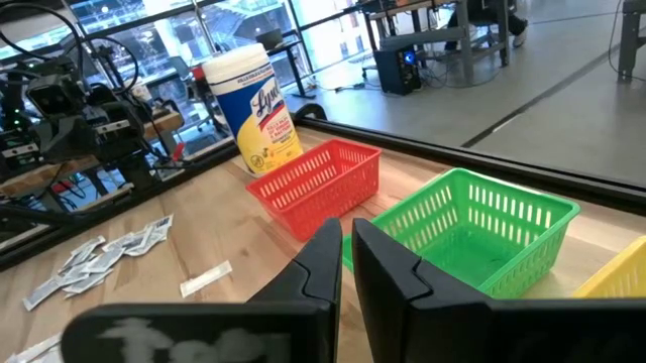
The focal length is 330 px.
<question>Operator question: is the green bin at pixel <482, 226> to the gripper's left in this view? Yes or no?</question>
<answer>No</answer>
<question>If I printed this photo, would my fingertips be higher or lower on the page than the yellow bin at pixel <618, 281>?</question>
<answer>Higher</answer>
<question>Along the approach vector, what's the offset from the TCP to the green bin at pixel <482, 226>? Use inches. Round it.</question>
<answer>7</answer>
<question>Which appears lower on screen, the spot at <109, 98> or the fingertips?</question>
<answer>The fingertips</answer>
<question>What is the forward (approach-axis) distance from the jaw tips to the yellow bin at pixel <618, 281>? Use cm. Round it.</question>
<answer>6</answer>
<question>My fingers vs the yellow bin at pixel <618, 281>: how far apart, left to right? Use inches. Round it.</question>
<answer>6 to the right</answer>
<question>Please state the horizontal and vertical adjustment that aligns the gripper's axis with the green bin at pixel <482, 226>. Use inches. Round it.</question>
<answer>5 to the right, 4 down</answer>
